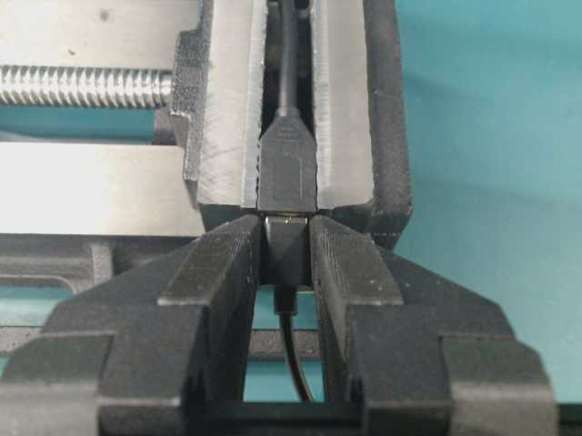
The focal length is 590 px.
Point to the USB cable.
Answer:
(286, 254)

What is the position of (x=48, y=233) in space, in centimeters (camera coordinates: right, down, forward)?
(-7.2, 0.3, 17.7)

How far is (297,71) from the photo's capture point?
18.6cm

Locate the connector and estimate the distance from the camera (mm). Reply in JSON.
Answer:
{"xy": [288, 173], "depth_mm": 174}

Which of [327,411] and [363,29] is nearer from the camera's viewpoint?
[327,411]

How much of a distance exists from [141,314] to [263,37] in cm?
12.4

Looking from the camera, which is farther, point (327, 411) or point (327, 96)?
point (327, 96)

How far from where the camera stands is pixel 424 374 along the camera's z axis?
73 millimetres

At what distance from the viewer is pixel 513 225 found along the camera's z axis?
0.717 ft

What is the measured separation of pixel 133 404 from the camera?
6.7 cm

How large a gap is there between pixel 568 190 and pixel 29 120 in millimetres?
207

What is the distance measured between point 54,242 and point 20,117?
0.067 meters

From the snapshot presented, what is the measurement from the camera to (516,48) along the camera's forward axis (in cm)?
25.6

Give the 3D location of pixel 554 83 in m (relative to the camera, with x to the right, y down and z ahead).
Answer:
(0.113, -0.060, 0.250)

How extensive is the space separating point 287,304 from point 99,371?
0.327ft

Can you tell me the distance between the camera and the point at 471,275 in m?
0.208

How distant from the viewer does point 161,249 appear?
19.0 centimetres

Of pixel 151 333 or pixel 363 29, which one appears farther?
pixel 363 29

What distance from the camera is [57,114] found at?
0.225 metres
